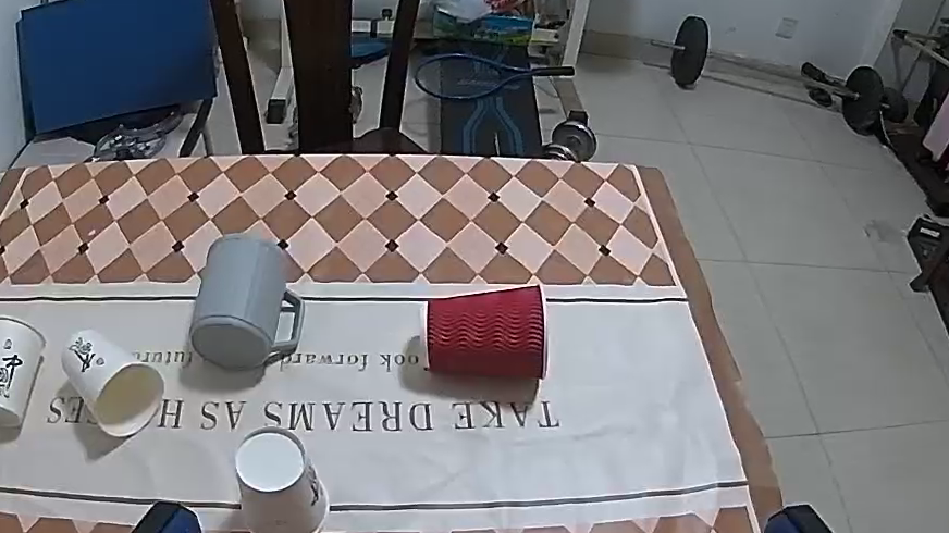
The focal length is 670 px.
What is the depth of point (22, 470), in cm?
50.9
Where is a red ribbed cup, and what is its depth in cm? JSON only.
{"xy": [488, 332], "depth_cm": 59.9}
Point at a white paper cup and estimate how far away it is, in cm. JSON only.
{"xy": [10, 351], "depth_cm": 52.3}
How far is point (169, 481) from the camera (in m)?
0.533
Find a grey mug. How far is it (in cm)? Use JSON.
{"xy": [241, 302], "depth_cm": 57.3}
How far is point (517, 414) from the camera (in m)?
0.626
